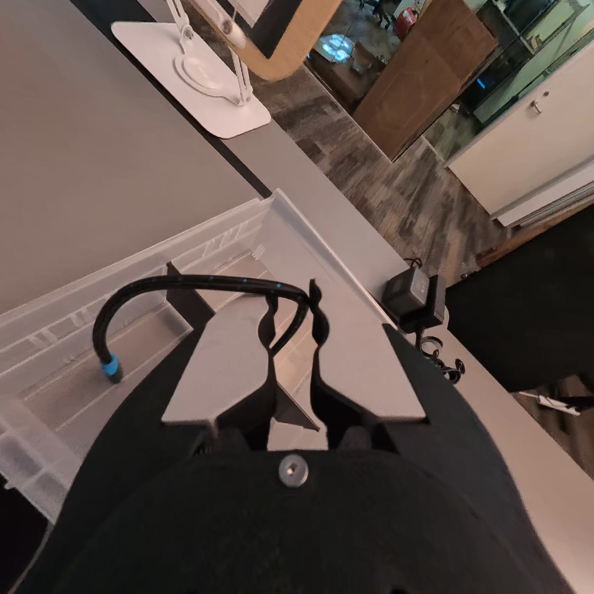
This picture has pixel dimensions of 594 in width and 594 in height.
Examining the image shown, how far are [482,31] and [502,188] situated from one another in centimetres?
206.7

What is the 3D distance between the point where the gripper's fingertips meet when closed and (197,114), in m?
0.41

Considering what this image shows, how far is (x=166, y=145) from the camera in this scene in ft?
1.14

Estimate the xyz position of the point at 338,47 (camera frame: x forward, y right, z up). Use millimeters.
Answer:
(2534, 423, 2540)

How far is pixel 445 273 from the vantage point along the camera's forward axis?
214.3cm

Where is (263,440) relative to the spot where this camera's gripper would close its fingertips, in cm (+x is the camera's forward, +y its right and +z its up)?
(12.5, -3.5, -16.3)

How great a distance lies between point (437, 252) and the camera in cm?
221.6

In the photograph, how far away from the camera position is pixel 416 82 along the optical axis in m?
1.98

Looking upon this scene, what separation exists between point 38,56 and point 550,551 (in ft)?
3.69

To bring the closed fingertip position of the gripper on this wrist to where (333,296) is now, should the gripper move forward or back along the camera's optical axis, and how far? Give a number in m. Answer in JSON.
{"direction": "back", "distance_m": 0.034}

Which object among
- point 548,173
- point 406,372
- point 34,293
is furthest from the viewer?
point 548,173

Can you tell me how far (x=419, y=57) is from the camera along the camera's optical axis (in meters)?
1.89

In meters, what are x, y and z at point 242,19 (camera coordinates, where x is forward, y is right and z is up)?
(0.278, -0.061, 0.310)

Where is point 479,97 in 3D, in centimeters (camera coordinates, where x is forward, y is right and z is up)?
(457.0, 335.0, 366.2)

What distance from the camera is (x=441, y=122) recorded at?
12.828 feet

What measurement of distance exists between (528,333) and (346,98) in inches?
101.61

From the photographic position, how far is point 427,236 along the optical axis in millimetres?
2250

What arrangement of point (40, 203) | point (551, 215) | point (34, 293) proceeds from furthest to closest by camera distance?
1. point (551, 215)
2. point (40, 203)
3. point (34, 293)

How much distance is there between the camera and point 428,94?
199.1 cm

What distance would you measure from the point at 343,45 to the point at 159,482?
3768mm

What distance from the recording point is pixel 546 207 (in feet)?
10.39

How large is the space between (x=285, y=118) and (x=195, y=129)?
177.5 cm

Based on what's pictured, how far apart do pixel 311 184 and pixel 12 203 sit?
15.97 inches

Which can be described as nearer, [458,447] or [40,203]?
[458,447]

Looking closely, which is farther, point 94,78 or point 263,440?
point 94,78

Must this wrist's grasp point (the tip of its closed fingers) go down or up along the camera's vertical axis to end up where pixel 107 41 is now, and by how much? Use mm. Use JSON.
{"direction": "up", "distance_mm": 362}
